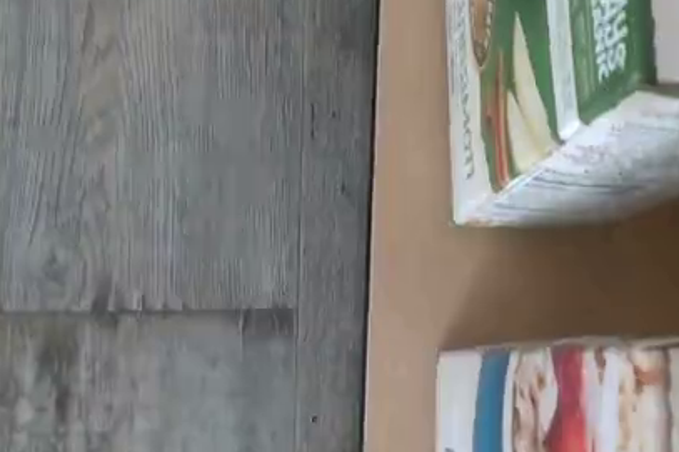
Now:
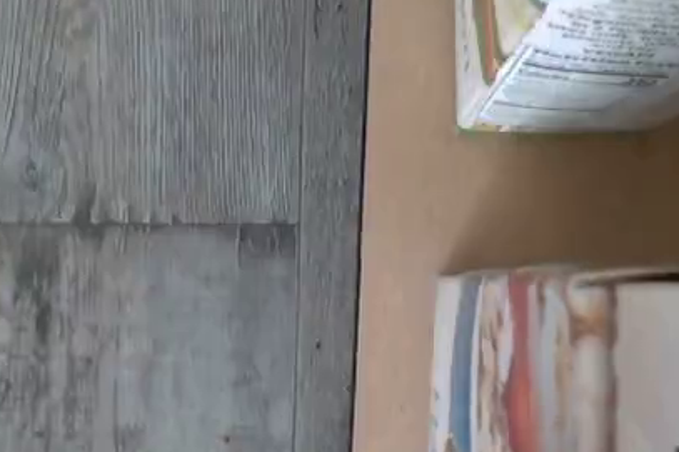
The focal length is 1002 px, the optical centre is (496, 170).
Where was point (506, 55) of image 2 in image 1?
[519, 172]
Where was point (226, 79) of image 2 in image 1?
[231, 179]
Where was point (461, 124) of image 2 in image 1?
[456, 220]
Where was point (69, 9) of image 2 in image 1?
[90, 118]
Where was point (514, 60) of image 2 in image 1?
[525, 176]
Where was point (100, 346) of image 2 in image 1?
[115, 423]
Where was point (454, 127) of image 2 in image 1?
[449, 223]
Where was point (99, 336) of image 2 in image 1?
[113, 414]
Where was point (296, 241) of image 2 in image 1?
[294, 323]
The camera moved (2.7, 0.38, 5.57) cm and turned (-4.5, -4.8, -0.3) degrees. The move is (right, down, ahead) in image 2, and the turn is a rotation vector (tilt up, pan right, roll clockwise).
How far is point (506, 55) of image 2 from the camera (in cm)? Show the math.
Match in image 1: (519, 172)
Lens distortion: small
With the camera's turn undone = (519, 172) rotated by (4.5, 4.8, 0.3) degrees = (604, 93)
Shift in x = 604 − 506 = 98 px
Pixels from centre = 604 − 496 = 108 px
Depth = (focal length × move right − pixels from centre × move ahead) ÷ shift = (1002 × 2.7 − 108 × 5.57) ÷ 98 = (2705.4 − 601.56) ÷ 98 = 2103.84 ÷ 98 = 21.5 cm
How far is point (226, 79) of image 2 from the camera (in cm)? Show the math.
Match in image 1: (231, 179)
Lens distortion: small
With the camera's turn undone = (231, 179) rotated by (4.5, 4.8, 0.3) degrees = (319, 100)
Shift in x = 319 − 226 = 93 px
Pixels from centre = 319 − 496 = -177 px
Depth = (focal length × move right − pixels from centre × move ahead) ÷ shift = (1002 × 2.7 − (-177) × 5.57) ÷ 93 = (2705.4 − (-985.89)) ÷ 93 = 3691.29 ÷ 93 = 39.7 cm
